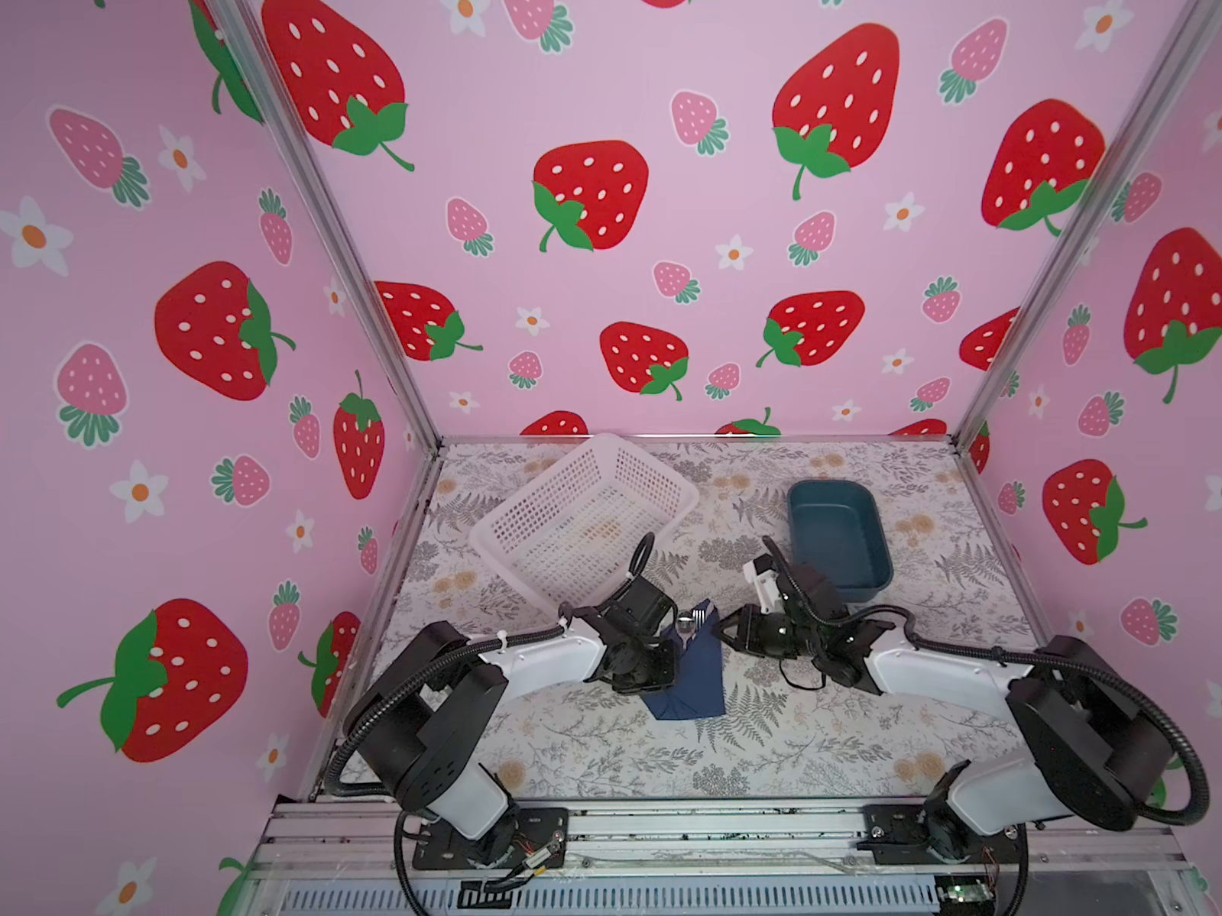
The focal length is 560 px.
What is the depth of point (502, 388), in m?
1.170
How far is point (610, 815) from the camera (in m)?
0.784
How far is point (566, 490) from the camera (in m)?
1.096
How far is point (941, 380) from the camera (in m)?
1.174
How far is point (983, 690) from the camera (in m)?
0.512
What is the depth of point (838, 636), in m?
0.704
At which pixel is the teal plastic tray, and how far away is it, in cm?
(838, 535), 110.8 cm
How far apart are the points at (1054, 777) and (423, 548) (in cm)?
100.1
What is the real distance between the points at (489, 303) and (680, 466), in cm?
49.1
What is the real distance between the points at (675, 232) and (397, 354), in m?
0.586
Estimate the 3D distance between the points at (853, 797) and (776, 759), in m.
0.115
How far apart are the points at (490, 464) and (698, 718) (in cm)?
68.6
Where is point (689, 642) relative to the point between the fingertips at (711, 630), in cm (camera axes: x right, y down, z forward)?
-3.2, 3.7, 7.3
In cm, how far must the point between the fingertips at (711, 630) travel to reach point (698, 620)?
9.6
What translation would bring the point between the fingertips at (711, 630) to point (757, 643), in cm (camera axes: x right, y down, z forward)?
5.7, -0.3, -8.6
